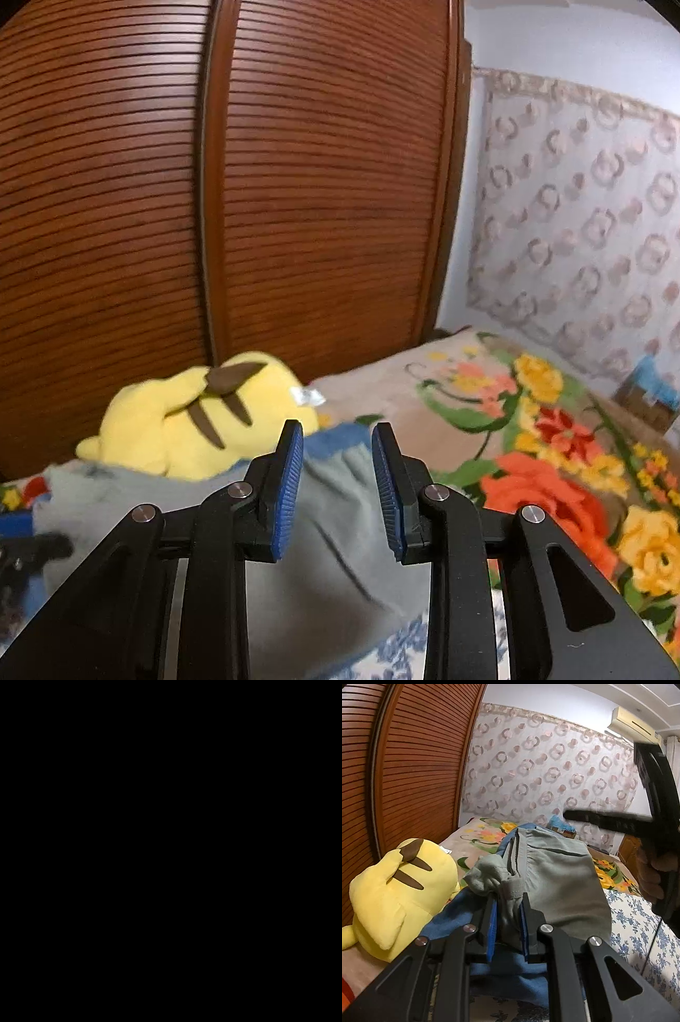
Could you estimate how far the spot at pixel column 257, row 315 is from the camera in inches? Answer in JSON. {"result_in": 27.7}
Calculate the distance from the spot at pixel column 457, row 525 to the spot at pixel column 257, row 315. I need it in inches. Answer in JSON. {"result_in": 26.7}
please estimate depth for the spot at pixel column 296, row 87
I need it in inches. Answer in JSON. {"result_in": 20.0}
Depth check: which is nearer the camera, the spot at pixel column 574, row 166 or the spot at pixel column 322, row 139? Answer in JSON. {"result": "spot at pixel column 322, row 139"}
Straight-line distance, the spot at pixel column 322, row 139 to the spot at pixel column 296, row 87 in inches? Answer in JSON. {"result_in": 5.3}
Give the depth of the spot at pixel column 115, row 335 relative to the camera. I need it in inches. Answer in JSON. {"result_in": 21.4}
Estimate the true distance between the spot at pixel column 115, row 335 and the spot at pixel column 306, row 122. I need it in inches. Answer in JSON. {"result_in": 23.3}
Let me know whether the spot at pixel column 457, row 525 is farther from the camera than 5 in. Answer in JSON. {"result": false}
